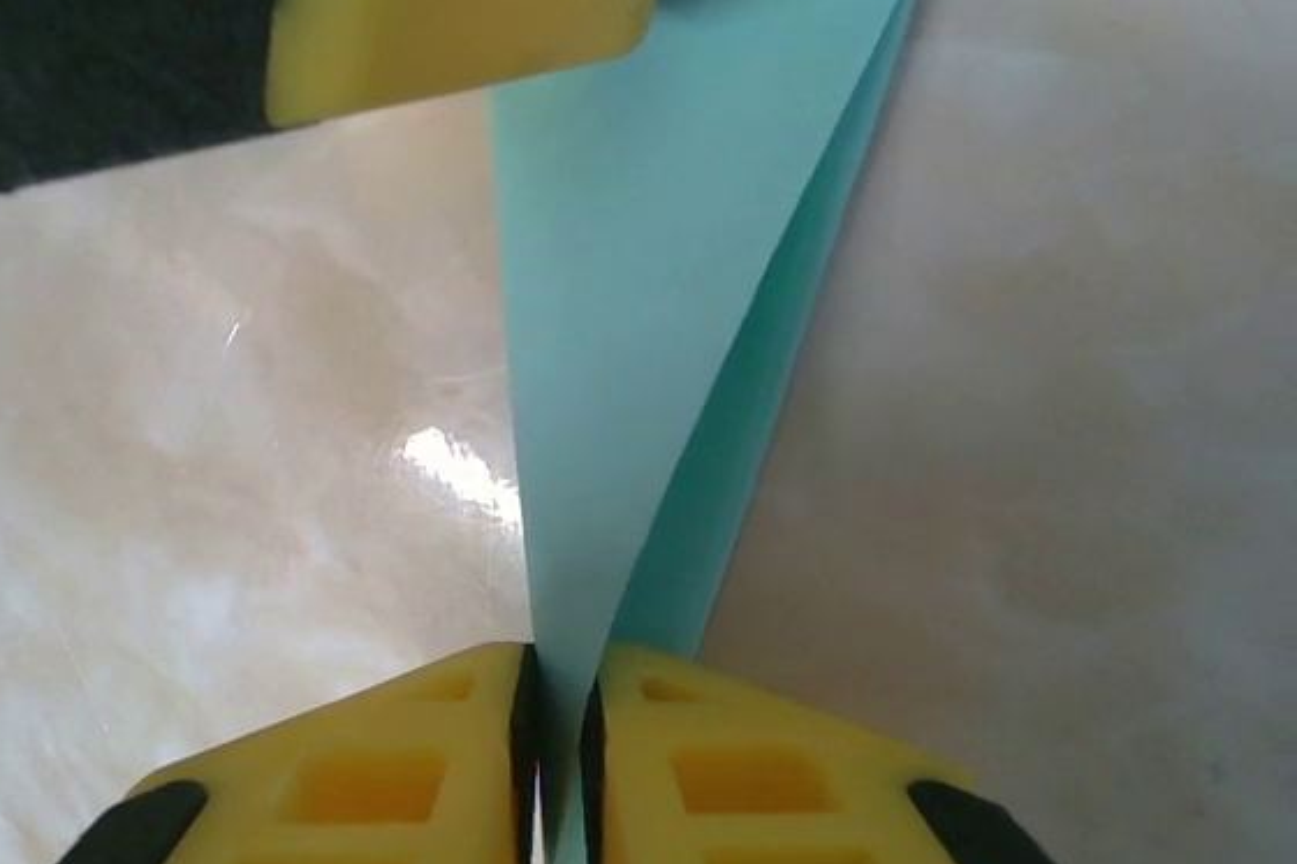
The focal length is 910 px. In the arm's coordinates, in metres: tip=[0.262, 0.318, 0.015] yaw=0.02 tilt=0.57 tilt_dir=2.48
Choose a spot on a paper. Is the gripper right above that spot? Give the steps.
Paper: pixel (672, 239)
Spot straight below the gripper: (562, 685)
Offset right in the picture ≈ 0.011 m
Offset up in the picture ≈ 0.046 m
Picture right, in the arm's axes = (cos(yaw), sin(yaw)) = (cos(0.02), sin(0.02)) = (1.000, 0.020)
Picture up, in the arm's axes = (-sin(yaw), cos(yaw)) = (-0.020, 1.000)
Move = offset right × picture right + offset up × picture up = 0.011 × (1.000, 0.020) + 0.046 × (-0.020, 1.000) = (0.010, 0.046) m
Target = tip + move = (0.262, 0.318) + (0.010, 0.046) = (0.272, 0.364) m
Distance to move = √(0.010² + 0.046²) = 0.047 m
Lined up (within 0.02 m)? 0.047 ≥ 0.02, so no
